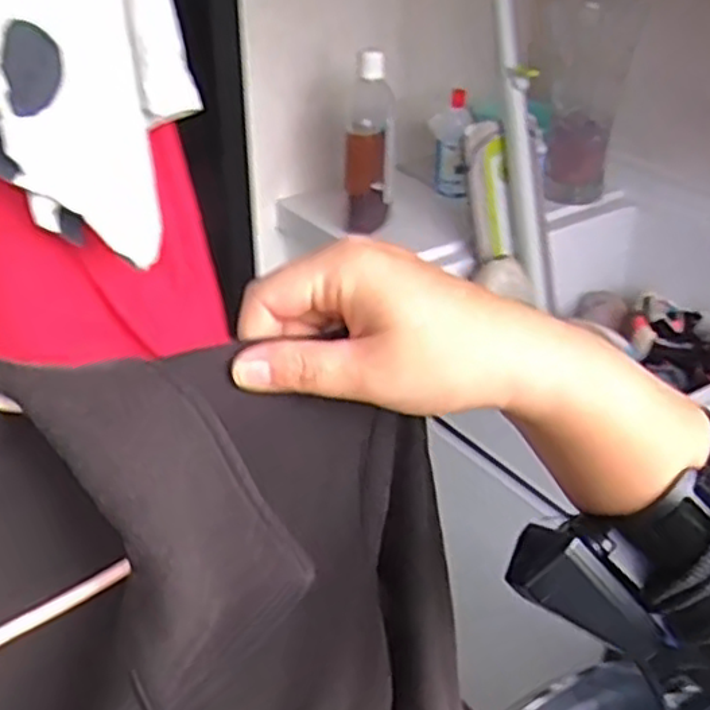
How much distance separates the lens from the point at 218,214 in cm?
145.5

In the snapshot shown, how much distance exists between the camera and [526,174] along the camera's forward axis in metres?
1.290

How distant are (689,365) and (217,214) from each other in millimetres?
818

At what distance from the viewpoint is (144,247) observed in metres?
0.757

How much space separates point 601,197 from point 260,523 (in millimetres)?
1377

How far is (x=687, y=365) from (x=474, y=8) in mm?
693

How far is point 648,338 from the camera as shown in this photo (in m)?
1.281

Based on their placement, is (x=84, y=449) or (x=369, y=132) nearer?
(x=84, y=449)

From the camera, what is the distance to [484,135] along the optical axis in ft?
4.161

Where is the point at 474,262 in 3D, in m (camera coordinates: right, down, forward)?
(0.191, -0.148, 1.327)

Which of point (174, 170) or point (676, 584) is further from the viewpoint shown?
point (174, 170)

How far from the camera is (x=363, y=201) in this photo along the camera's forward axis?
1.341m

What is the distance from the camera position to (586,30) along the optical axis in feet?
4.400

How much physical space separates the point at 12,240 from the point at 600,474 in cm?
63.3

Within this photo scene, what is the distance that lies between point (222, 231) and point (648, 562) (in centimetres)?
122.3

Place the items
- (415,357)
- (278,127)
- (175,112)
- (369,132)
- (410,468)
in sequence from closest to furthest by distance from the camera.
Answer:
(415,357)
(410,468)
(175,112)
(369,132)
(278,127)

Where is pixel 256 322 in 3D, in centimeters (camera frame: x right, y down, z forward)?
(-3.9, -1.3, 32.7)

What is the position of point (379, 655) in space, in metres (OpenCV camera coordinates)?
(0.014, 0.170, 0.462)

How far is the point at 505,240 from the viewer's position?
130.4 cm

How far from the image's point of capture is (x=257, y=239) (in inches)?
59.05

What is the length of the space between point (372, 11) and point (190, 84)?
802 mm

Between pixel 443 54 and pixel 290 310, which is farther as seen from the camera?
pixel 443 54

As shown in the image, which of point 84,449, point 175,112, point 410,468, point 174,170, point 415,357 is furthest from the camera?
point 174,170
